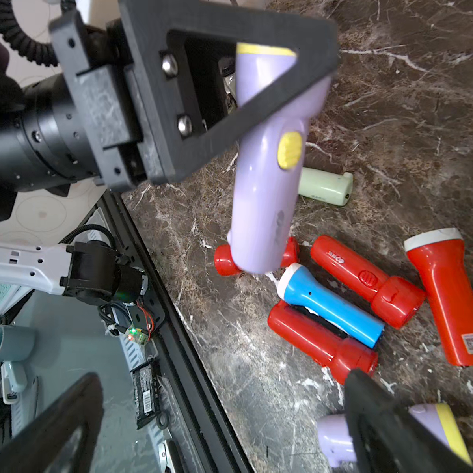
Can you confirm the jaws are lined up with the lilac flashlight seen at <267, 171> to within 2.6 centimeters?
no
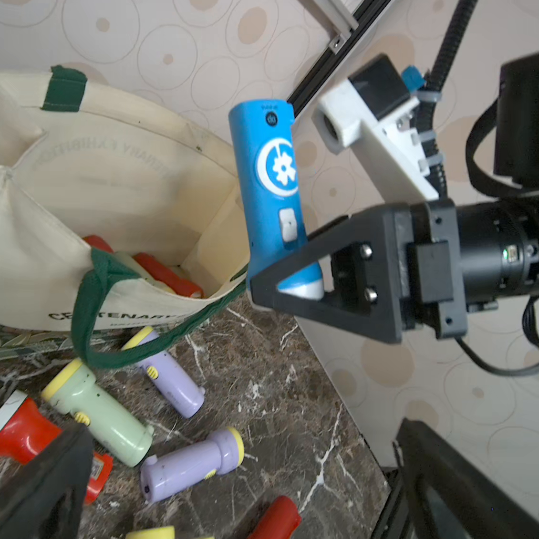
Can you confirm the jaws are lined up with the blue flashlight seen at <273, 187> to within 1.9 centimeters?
no
